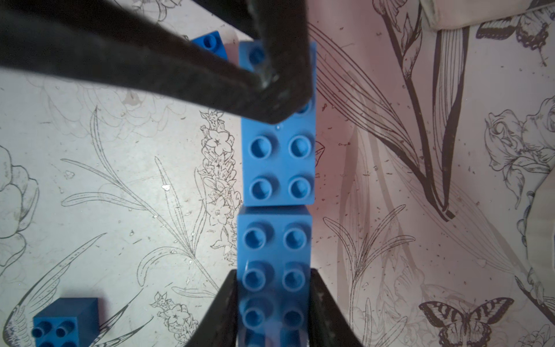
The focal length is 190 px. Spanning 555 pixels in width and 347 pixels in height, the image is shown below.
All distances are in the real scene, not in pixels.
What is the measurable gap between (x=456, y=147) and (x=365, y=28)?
0.122 metres

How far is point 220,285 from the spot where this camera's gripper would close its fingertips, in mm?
97

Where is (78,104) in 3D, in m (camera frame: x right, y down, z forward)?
(-0.150, -0.047, 0.149)

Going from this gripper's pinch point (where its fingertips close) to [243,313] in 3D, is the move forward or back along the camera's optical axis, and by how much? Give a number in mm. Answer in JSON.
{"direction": "back", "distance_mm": 17}

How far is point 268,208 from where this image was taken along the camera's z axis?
8.5 centimetres

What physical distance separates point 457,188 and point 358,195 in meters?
0.089

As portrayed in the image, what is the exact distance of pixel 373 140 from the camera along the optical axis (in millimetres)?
163

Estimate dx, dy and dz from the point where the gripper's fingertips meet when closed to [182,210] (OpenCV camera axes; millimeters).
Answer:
(-75, -19, 66)

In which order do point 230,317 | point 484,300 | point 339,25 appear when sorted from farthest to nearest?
1. point 484,300
2. point 339,25
3. point 230,317

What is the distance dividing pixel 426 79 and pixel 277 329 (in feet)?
0.647

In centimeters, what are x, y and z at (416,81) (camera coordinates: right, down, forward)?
(11.8, -6.7, 16.0)

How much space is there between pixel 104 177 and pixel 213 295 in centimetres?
12.7

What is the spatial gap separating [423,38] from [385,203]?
129 mm

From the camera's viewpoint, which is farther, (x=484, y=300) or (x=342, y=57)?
(x=484, y=300)

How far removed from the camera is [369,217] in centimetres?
16.9

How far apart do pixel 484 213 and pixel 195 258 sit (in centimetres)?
25.8

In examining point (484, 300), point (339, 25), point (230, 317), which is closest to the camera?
point (230, 317)

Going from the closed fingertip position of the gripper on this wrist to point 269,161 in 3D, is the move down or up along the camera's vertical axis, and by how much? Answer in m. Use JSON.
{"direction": "up", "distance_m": 0.054}

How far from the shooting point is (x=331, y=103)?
0.518ft

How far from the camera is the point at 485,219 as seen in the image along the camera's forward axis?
17.5cm

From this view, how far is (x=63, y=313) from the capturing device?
0.491 feet

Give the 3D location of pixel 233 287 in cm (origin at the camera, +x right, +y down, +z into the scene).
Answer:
(-1.6, 4.5, 8.0)

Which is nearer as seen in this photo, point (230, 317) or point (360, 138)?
point (230, 317)

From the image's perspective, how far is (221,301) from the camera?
73mm

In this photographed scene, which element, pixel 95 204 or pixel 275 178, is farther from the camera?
pixel 95 204

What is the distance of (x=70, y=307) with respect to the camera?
155 mm

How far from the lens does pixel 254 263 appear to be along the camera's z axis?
0.260ft
